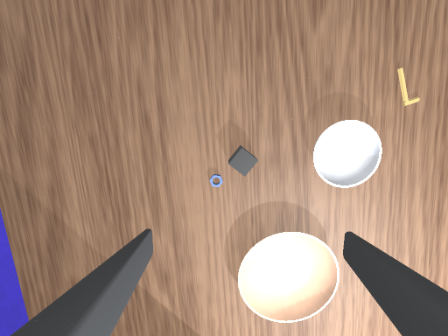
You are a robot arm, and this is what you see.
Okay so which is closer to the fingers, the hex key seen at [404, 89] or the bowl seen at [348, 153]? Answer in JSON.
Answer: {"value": "bowl"}
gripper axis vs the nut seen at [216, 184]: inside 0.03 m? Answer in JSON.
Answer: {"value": false}
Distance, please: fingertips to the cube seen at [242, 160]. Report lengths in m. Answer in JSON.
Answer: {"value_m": 0.215}
